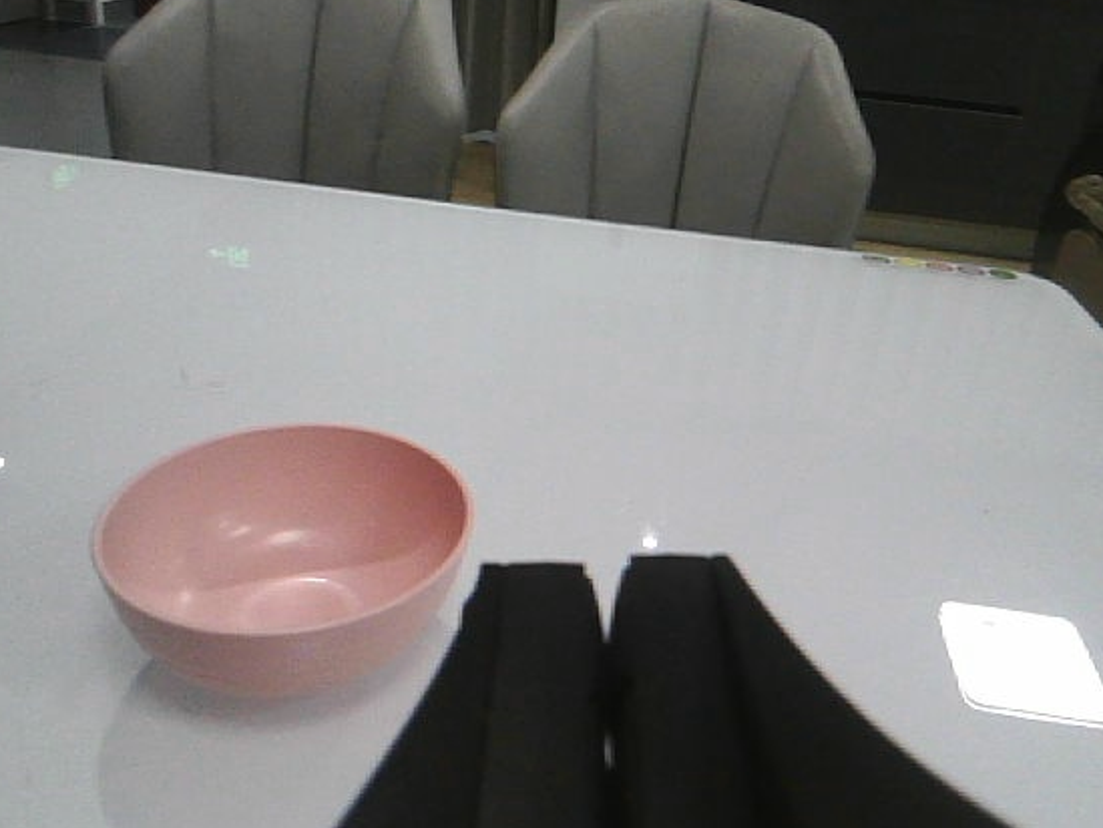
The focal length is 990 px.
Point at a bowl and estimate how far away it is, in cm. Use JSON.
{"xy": [274, 561], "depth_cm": 41.7}
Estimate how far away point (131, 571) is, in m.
0.359
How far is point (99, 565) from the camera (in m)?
0.331
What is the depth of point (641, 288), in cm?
78.3
